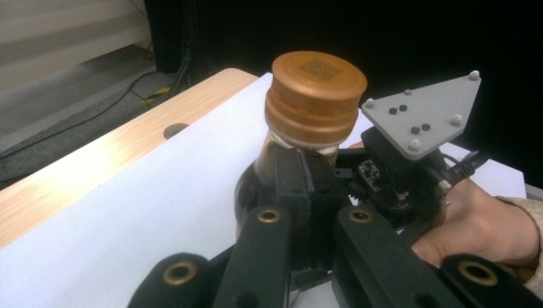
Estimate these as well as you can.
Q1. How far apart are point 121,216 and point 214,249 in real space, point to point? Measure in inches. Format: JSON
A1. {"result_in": 4.7}

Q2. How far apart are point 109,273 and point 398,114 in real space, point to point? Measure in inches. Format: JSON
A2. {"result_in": 11.8}

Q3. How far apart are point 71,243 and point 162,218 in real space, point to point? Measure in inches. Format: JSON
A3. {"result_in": 3.6}

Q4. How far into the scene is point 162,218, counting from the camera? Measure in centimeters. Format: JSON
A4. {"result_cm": 32.6}

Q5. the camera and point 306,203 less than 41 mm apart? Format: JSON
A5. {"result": false}

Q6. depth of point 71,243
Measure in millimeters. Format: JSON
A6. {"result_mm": 293}

